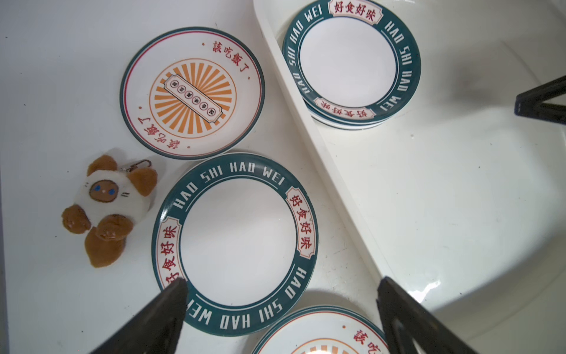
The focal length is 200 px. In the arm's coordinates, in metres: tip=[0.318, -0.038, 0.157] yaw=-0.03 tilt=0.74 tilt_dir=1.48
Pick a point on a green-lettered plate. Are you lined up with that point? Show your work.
Green-lettered plate: at (239, 242)
Where the gripper would land if it went straight down: (272, 255)
Error right in the picture: about -0.039 m
Error up in the picture: about 0.014 m
Picture right, in the arm's axes = (cos(yaw), sin(yaw)) = (cos(-0.03), sin(-0.03)) = (1.000, -0.030)
Picture up, in the arm's axes = (-sin(yaw), cos(yaw)) = (0.030, 1.000)
Move = error right * picture right + error up * picture up = -0.039 * (1.000, -0.030) + 0.014 * (0.030, 1.000) = (-0.039, 0.015) m
Target = tip + move = (0.318, -0.038) + (-0.039, 0.015) = (0.279, -0.023) m
Distance to move = sqrt((-0.039)^2 + 0.015^2) = 0.042 m
Lined up (within 0.02 m)? 0.042 >= 0.02, so no
